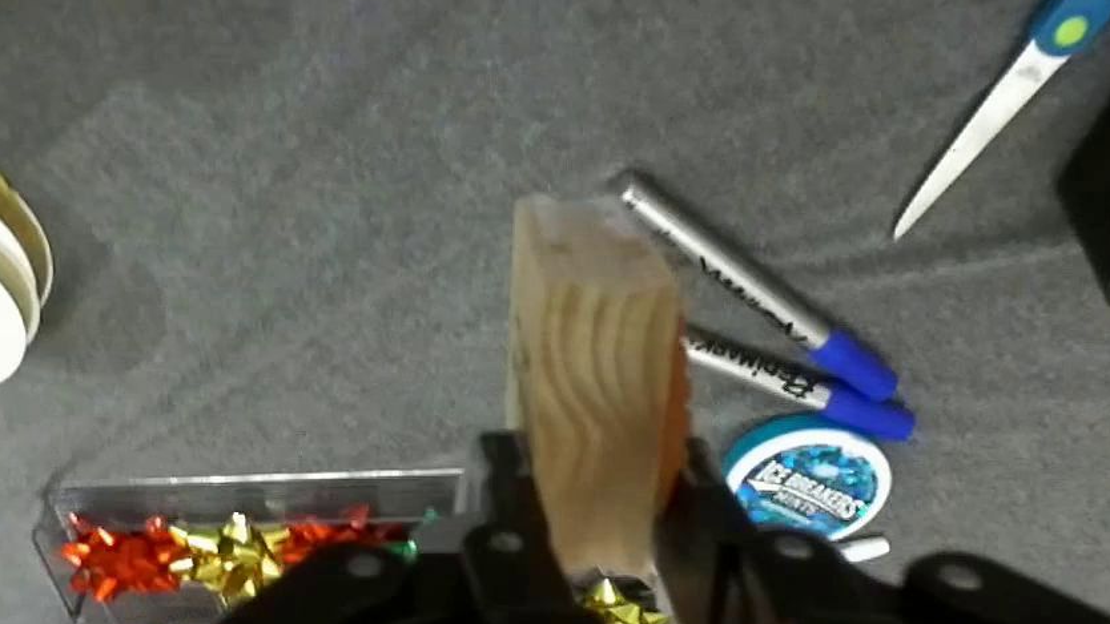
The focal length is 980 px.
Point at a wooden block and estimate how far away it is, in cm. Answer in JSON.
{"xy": [596, 379], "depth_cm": 15.4}
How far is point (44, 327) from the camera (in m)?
0.473
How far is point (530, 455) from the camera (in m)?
0.159
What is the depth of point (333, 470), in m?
0.525
